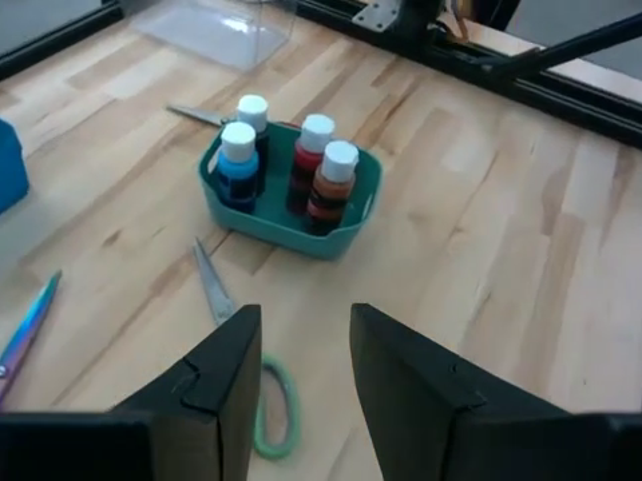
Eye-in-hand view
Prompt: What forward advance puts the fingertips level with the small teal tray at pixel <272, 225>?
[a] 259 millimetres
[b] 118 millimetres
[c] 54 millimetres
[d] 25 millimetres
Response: [a]

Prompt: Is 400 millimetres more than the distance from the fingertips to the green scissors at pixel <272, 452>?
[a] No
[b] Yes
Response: [b]

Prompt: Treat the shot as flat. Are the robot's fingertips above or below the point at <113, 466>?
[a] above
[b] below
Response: [a]

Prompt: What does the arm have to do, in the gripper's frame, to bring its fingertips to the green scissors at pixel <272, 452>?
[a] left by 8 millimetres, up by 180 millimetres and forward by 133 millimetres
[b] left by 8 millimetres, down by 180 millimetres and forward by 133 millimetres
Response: [b]

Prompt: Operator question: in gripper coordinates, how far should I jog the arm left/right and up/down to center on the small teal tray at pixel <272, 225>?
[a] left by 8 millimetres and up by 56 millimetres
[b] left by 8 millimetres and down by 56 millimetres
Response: [b]

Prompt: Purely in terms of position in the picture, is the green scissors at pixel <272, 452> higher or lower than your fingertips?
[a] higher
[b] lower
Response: [b]

